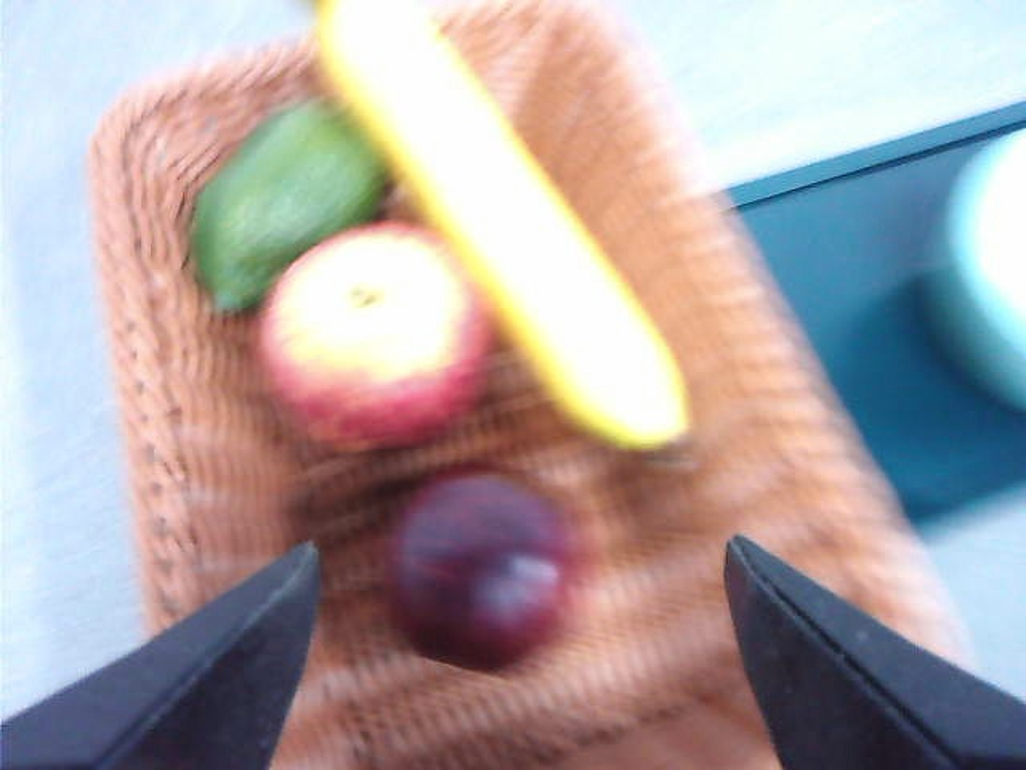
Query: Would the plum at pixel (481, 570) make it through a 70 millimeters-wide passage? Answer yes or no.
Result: Yes
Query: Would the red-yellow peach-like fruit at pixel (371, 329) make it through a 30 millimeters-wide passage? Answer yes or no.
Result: No
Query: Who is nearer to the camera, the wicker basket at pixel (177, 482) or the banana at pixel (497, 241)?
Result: The wicker basket
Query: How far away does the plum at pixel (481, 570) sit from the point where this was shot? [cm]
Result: 18.9 centimeters
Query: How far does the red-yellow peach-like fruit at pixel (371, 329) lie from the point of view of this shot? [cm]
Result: 20.8 centimeters
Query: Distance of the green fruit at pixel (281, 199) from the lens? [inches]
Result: 9.6 inches
